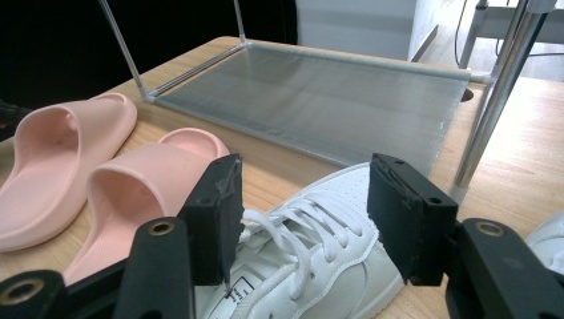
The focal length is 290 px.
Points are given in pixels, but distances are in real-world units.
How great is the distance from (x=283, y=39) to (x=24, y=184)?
1621mm

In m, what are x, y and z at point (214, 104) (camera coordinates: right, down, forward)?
(-0.102, -0.086, 0.451)

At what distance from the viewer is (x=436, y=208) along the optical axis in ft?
0.230

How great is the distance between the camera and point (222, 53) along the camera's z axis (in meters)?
0.598

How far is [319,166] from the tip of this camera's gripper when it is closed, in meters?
0.212

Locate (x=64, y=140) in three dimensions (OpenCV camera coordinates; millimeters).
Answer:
(-287, -26, 380)

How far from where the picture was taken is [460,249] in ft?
0.220

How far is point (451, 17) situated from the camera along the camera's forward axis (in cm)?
229.6

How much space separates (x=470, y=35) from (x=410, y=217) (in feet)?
5.831

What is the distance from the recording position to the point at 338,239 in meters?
0.162

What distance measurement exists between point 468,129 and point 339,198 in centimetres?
24.0

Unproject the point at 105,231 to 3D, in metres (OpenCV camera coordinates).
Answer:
(-0.166, 0.069, 0.273)

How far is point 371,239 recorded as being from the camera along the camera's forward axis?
0.568 ft

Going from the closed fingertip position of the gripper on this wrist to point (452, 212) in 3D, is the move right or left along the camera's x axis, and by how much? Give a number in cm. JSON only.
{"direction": "right", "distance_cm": 3.3}

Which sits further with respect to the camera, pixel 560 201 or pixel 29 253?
pixel 29 253

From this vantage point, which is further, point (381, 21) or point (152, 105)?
point (381, 21)

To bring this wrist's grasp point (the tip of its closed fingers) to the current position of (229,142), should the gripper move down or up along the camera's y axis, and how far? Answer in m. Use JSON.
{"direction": "up", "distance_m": 0.030}

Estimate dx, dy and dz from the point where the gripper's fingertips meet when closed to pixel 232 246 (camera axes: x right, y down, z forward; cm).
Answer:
(-2.3, 1.8, -2.6)

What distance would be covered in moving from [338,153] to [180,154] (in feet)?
0.563

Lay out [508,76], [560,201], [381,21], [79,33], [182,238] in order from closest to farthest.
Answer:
[182,238] → [508,76] → [560,201] → [79,33] → [381,21]

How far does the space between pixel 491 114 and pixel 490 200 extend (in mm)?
108

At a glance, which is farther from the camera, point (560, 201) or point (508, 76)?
point (560, 201)

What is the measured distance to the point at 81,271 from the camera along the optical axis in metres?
0.250

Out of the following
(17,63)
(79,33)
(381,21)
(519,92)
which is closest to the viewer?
(519,92)

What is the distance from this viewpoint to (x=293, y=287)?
0.128 m

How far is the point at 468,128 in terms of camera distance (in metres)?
0.343
